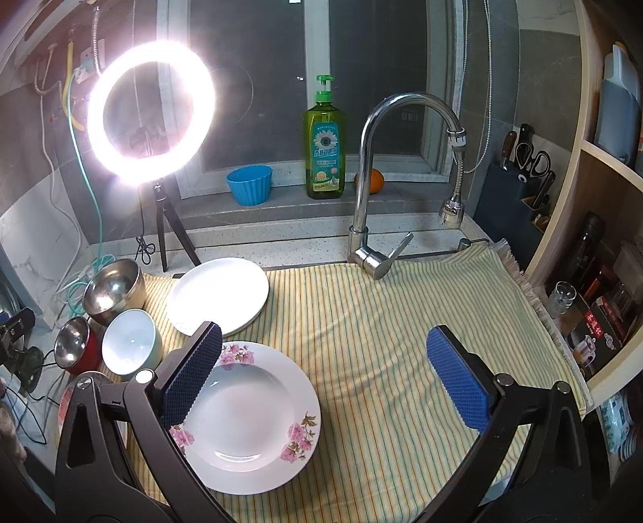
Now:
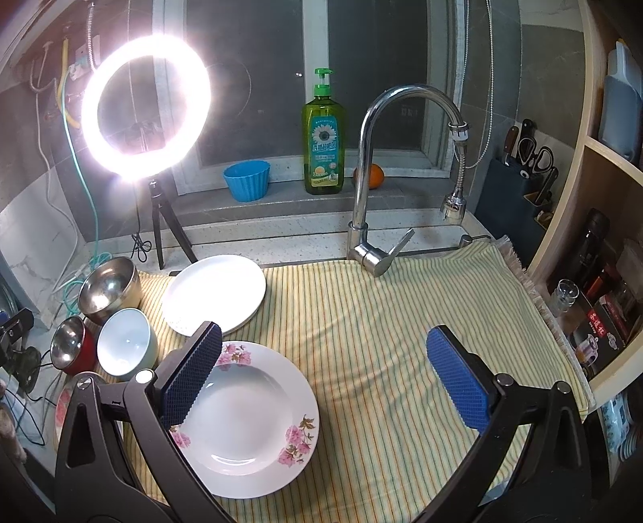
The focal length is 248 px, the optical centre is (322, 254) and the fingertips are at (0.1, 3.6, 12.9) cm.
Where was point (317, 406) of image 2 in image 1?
[319, 404]
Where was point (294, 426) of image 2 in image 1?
[296, 423]
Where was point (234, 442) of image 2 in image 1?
[236, 439]
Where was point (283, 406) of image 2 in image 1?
[285, 404]
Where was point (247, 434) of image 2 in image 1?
[249, 431]
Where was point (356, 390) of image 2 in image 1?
[356, 389]
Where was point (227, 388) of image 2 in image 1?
[230, 387]
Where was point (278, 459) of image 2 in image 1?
[280, 455]
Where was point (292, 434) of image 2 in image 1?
[294, 431]
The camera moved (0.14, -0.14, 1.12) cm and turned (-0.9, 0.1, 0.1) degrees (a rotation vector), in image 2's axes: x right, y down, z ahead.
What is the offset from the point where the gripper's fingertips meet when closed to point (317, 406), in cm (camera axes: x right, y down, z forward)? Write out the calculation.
In image 1: (319, 404)
Lens distortion: too large to triangulate
Depth by eye ≈ 23.3 cm
Right of the camera ≈ -0.5 cm
Down from the camera ≈ 16.5 cm
From the fingertips = (right, down, depth) - fingertips = (-0.5, 16.5, 23.3) - (0.1, 3.6, 12.9) = (-0.6, 12.9, 10.4) cm
Between the fingers? no
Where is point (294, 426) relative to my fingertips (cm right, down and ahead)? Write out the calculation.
In image 1: (296, 423)
Lens distortion: too large to triangulate
Depth by eye ≈ 21.9 cm
Right of the camera ≈ -3.0 cm
Down from the camera ≈ 18.5 cm
From the fingertips = (right, down, depth) - fingertips = (-3.0, 18.5, 21.9) - (0.1, 3.6, 12.9) = (-3.1, 14.9, 9.0) cm
Between the fingers? no
